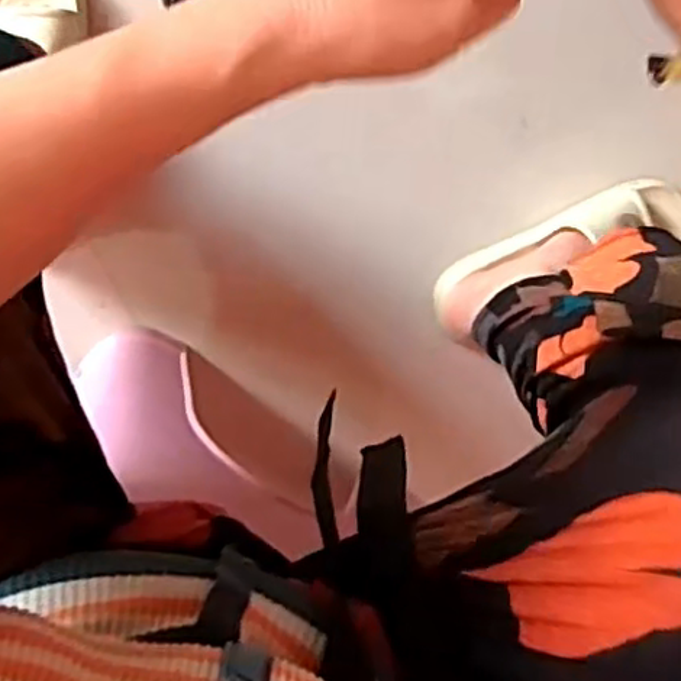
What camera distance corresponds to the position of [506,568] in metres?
0.439

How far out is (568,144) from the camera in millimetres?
793

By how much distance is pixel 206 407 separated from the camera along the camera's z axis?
0.720m

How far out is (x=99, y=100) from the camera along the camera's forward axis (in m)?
0.271

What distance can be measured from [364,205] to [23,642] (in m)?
0.596

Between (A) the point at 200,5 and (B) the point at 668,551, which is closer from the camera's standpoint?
(A) the point at 200,5

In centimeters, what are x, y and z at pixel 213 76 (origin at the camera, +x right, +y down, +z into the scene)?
(-4.2, -8.8, 27.7)

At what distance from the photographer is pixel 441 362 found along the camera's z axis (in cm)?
84.4

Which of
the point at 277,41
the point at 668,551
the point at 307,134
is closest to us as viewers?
the point at 277,41

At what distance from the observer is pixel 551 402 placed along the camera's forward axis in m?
0.548

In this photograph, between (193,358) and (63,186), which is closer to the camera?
(63,186)

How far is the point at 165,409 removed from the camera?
700 mm

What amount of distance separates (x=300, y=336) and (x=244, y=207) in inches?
5.34

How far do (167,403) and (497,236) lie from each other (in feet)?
1.131

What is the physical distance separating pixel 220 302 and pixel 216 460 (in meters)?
0.220

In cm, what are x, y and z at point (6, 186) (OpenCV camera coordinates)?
(-10.4, -4.9, 27.1)

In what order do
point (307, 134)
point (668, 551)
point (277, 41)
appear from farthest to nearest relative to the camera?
point (307, 134) > point (668, 551) > point (277, 41)

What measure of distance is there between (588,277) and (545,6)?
26.5cm

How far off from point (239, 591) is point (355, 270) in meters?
0.477

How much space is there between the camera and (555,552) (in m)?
0.429

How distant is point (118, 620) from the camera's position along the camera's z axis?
0.396 m

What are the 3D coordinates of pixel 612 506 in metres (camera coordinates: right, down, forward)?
(0.126, 0.074, 0.416)

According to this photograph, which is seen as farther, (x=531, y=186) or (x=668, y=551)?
(x=531, y=186)
